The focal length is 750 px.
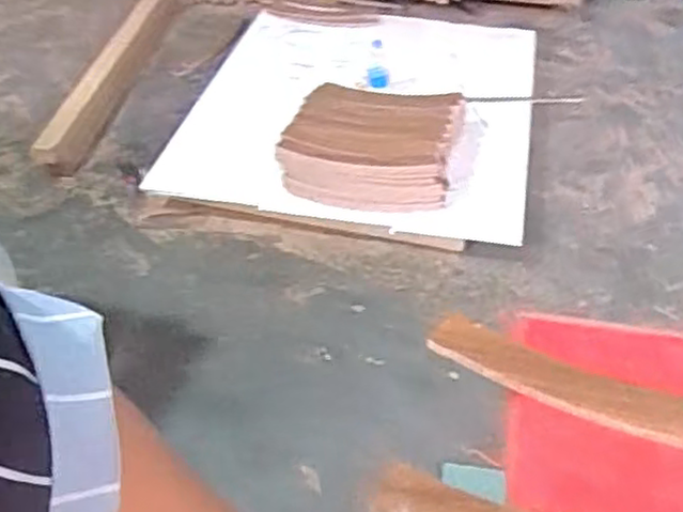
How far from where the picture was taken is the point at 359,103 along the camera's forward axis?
2.207 meters

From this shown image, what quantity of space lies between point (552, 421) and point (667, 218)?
1.818 metres

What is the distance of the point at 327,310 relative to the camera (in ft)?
6.658

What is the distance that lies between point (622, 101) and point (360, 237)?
4.040ft

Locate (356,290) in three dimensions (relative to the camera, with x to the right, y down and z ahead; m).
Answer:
(0.045, 0.090, 2.091)

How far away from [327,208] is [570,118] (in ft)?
3.434

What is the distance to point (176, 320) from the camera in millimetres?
2010

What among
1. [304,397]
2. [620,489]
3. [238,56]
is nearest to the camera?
[620,489]

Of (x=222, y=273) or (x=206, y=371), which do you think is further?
(x=222, y=273)

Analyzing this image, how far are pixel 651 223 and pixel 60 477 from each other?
2.223 m

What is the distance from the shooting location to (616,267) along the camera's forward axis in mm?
2119

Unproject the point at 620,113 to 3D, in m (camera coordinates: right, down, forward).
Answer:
(1.028, -0.524, 2.657)

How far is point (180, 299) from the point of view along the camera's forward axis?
6.790 ft

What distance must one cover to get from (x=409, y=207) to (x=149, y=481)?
1818mm

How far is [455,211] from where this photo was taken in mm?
2111

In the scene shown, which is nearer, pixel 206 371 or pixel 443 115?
pixel 206 371

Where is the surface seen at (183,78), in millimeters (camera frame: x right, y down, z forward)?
(-582, -664, 2796)

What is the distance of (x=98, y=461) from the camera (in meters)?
0.298

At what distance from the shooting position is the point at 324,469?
5.532 ft

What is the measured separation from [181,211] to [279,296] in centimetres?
43.9

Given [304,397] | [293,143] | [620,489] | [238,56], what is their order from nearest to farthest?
[620,489] < [304,397] < [293,143] < [238,56]

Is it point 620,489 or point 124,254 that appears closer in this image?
point 620,489

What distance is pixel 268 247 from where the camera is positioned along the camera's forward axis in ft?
7.238
